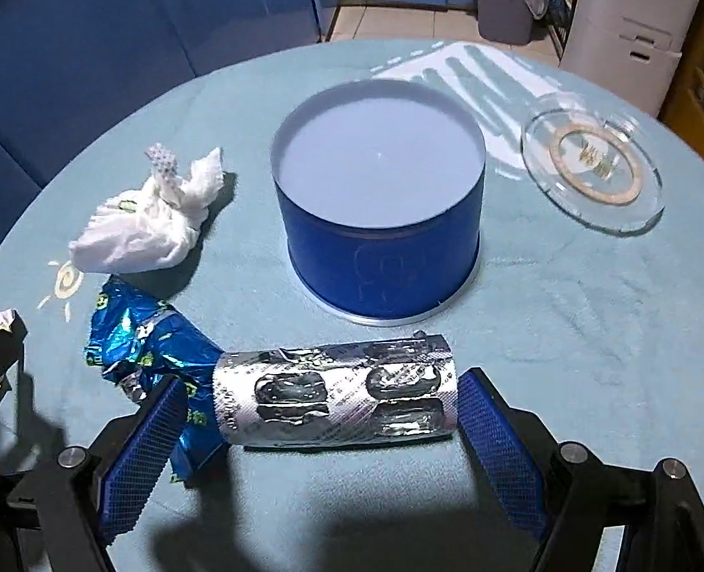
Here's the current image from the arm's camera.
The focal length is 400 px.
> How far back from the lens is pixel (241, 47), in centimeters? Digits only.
74.0
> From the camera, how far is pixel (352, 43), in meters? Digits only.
0.232
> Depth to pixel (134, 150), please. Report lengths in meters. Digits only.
0.206
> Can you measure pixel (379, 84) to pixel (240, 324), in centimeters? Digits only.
10.7
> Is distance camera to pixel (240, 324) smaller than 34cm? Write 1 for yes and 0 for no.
1
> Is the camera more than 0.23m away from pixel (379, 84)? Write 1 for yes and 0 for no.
0
